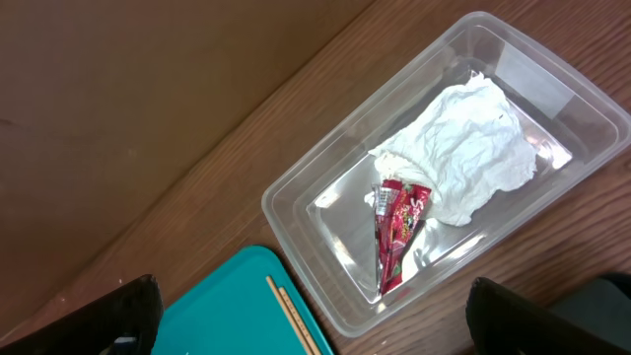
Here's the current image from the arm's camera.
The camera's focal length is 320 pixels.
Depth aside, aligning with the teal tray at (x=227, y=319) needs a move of 0.13 m to the left and 0.33 m down.
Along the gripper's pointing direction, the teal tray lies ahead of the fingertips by 0.28 m.
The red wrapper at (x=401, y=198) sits 0.29 m from the gripper's fingertips.
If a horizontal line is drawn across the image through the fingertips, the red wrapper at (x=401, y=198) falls above it.
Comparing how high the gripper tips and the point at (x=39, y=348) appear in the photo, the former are higher.
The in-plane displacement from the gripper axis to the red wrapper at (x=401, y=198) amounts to 0.10 m to the right and 0.10 m down.
